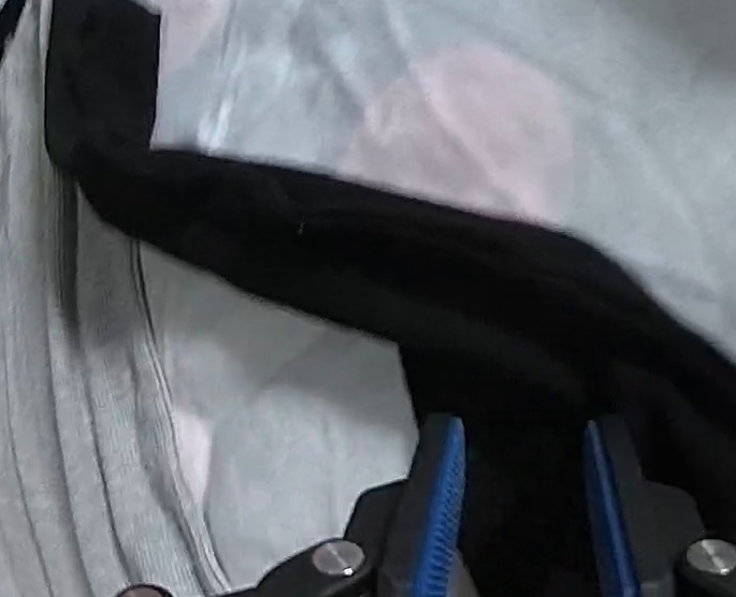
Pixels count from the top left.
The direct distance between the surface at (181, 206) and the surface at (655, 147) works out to 13.9 cm.
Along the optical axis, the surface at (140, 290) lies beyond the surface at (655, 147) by 10.7 cm.
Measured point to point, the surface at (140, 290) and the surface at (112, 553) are 10.4 cm apart.
